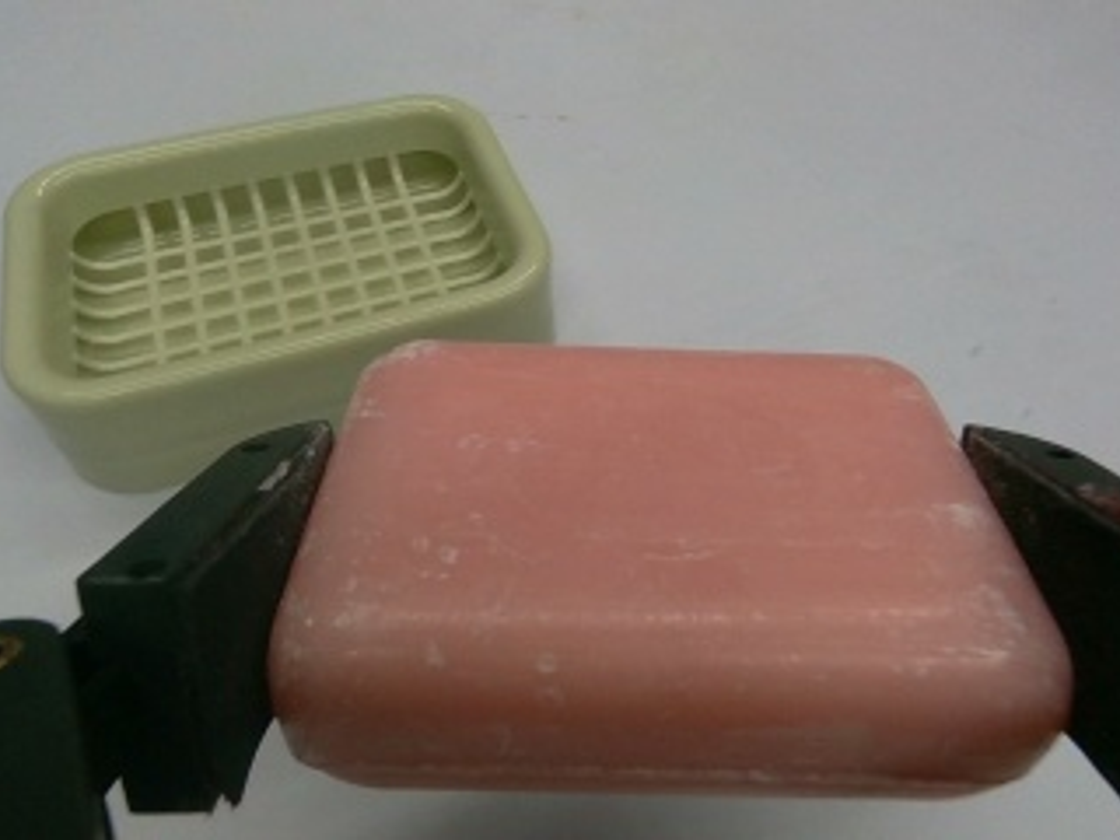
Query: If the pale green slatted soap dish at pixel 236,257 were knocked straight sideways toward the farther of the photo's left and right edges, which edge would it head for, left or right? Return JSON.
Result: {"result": "right"}
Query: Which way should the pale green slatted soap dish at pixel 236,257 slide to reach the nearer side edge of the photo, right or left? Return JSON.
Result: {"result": "left"}
